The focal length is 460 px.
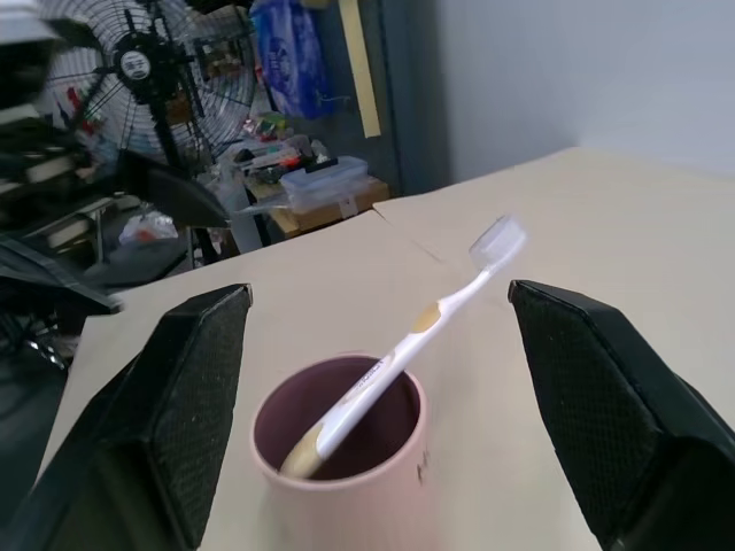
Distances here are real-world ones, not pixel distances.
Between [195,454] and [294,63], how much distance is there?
113.3 centimetres

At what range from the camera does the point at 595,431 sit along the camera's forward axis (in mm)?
71

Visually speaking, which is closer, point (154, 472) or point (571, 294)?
point (154, 472)

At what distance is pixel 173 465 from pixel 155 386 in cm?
1.1

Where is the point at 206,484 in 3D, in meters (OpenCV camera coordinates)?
(-0.025, 0.034, 0.072)

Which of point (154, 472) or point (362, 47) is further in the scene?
point (362, 47)

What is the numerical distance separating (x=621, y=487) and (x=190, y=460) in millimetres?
63

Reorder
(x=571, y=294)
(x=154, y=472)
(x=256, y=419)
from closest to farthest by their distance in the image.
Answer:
(x=154, y=472), (x=571, y=294), (x=256, y=419)

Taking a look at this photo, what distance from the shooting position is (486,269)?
0.274m

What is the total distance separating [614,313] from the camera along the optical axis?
0.242ft

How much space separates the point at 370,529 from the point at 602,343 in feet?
0.520

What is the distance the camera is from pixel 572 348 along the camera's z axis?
75mm

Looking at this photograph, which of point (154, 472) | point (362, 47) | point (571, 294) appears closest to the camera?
point (154, 472)

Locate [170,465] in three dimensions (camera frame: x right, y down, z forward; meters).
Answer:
(-0.026, 0.026, 0.060)

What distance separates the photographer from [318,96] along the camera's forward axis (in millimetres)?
1125

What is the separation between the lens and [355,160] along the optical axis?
43.19 inches

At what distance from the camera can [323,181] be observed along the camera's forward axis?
1032mm

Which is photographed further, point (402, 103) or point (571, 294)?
point (402, 103)

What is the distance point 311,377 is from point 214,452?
0.154 metres

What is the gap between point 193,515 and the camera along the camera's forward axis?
68 millimetres

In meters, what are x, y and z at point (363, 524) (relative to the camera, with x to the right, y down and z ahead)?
(0.001, 0.103, 0.187)

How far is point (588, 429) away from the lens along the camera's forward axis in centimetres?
7.3
